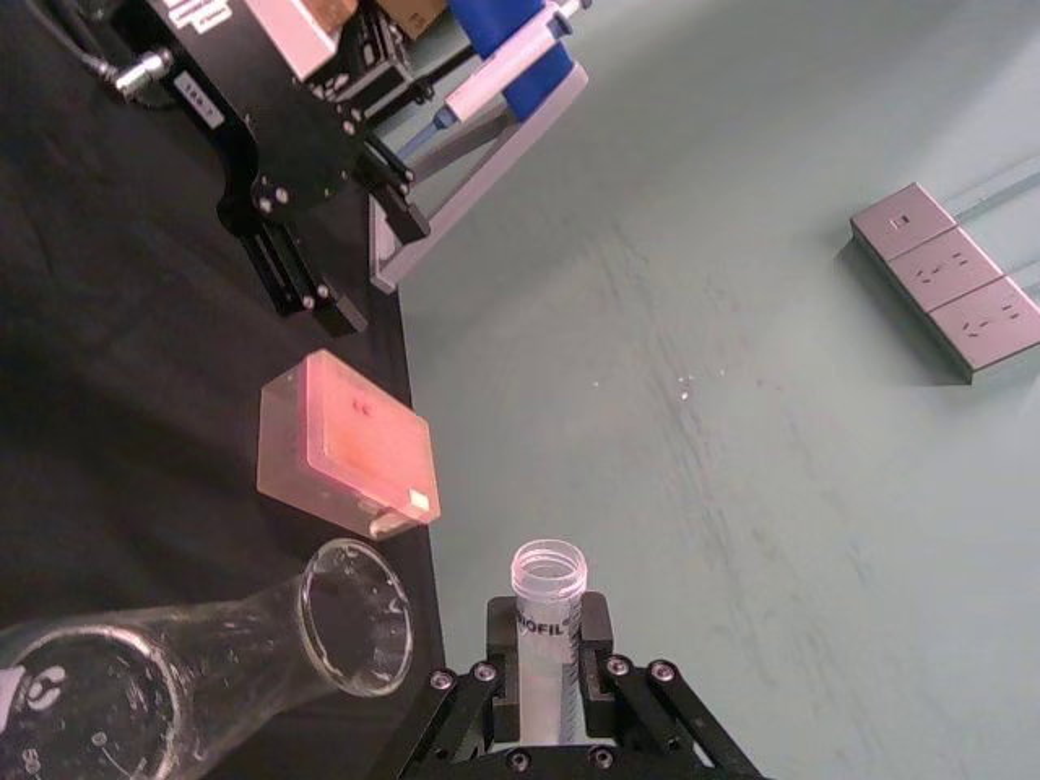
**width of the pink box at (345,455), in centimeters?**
Roughly 12.6 cm.

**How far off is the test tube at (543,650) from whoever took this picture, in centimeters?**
Roughly 14.7 cm.

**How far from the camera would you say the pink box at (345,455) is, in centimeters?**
Roughly 37.6 cm.

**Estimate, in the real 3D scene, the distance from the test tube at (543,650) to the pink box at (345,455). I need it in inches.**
Roughly 10.0 in.

